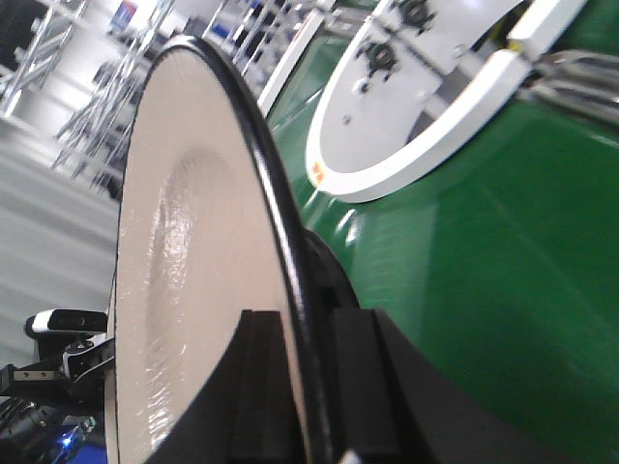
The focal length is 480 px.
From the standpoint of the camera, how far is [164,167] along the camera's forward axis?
21.7 cm

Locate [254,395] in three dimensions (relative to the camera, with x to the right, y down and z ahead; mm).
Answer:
(-9, 31, 84)

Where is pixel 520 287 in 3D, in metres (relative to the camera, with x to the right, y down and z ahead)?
(0.207, 0.070, 0.468)

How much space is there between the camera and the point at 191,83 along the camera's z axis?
15.6 centimetres

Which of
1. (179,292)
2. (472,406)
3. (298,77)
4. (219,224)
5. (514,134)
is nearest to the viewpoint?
(472,406)

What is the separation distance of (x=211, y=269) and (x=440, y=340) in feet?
1.279

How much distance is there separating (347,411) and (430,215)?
593 millimetres

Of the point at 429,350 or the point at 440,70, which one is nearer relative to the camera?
the point at 429,350

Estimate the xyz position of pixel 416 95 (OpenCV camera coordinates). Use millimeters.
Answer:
(250, -279, 1103)

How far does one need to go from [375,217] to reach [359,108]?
358mm

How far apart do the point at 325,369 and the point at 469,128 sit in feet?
1.891

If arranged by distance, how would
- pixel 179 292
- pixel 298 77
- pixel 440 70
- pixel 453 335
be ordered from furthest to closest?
pixel 298 77 > pixel 440 70 > pixel 453 335 > pixel 179 292

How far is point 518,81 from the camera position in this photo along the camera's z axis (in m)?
0.577

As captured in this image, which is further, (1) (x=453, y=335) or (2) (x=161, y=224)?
(1) (x=453, y=335)

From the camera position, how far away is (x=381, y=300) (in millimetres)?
636

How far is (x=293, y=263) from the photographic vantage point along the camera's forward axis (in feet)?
0.350

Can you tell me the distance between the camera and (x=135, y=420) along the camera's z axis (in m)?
0.238

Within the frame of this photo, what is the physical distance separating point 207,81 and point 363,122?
90.6 cm

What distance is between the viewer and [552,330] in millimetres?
415

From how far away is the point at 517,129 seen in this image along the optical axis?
0.587 m

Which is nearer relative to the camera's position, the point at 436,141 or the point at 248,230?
the point at 248,230

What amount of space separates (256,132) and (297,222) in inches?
0.92

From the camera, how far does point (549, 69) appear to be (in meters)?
0.571
